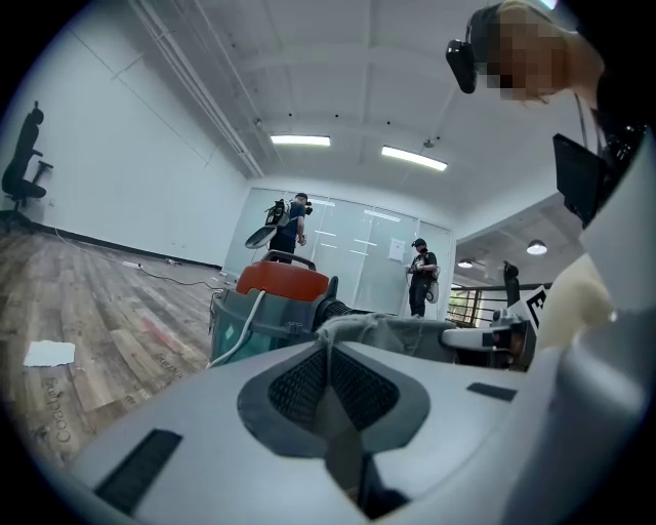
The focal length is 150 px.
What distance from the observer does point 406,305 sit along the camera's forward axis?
307.2 cm

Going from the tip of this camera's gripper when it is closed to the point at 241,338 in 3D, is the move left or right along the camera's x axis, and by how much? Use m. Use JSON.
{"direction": "left", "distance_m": 0.154}

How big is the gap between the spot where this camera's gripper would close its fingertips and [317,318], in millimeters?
178

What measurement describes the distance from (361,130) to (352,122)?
289 millimetres

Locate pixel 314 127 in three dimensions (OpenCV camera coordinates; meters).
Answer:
(-0.309, -3.010, 2.785)

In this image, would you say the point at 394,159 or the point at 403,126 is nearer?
the point at 403,126

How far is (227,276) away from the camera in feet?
9.611

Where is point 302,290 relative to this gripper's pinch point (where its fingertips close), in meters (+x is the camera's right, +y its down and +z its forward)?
(-0.056, 0.000, 0.179)

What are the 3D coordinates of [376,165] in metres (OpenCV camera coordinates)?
(1.277, -2.562, 3.578)

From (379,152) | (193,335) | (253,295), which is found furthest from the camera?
(379,152)

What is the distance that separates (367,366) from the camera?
95mm

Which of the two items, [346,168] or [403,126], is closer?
[403,126]

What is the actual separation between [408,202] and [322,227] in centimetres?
220.9

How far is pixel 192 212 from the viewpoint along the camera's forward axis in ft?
8.355

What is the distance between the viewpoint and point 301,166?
3.786 m

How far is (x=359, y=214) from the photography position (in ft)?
11.374

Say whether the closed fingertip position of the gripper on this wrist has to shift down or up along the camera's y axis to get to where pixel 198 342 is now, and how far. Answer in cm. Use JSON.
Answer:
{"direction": "down", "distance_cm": 31.5}

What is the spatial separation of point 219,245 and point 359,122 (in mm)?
4439

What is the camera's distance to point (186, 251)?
8.638ft

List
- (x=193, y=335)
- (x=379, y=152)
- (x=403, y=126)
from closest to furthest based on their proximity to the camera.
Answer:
1. (x=193, y=335)
2. (x=403, y=126)
3. (x=379, y=152)

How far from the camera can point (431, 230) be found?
3286mm

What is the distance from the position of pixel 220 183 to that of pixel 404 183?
14.920 ft

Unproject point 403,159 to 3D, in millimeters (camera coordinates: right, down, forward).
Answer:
(1824, -2514, 3126)

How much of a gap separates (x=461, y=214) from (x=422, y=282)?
8.031ft

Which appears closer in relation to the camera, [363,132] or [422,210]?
[363,132]

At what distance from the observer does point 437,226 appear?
3264mm

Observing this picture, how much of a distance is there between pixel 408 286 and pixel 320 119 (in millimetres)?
4205
